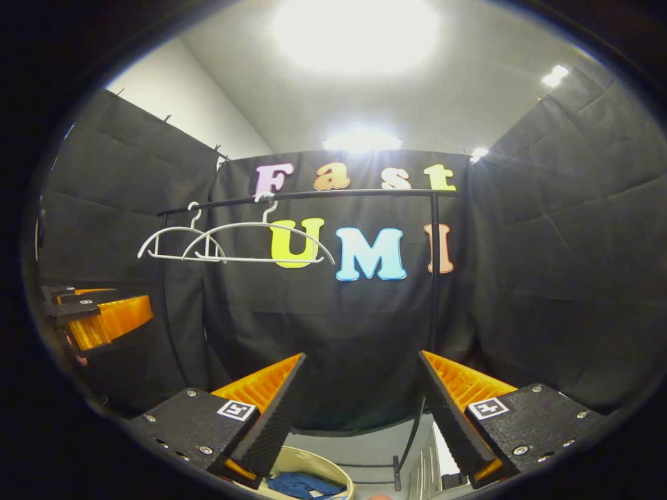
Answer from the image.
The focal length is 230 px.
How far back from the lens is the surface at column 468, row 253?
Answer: 1.039 meters
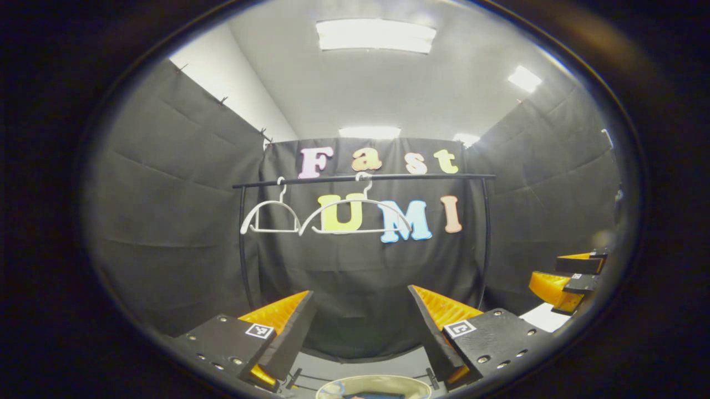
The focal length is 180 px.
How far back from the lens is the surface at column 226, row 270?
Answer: 0.838 meters
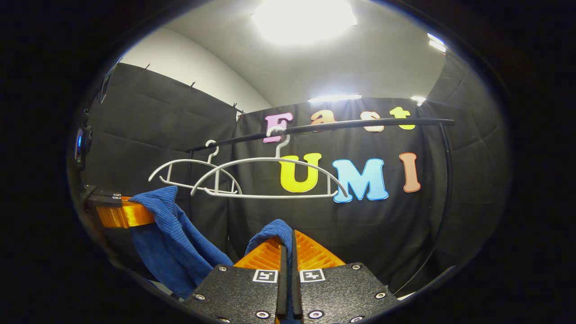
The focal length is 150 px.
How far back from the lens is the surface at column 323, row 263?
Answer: 0.075 meters
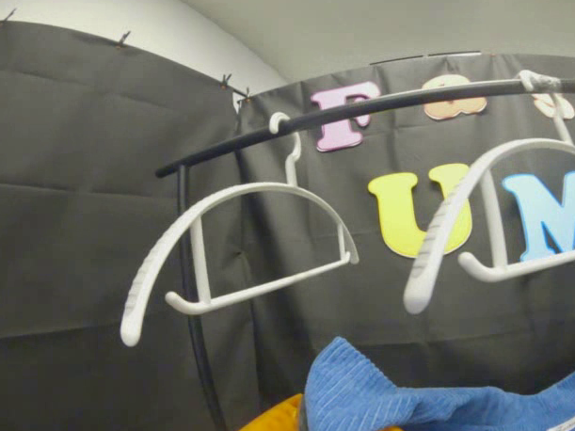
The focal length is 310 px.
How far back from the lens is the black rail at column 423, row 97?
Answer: 0.244 meters
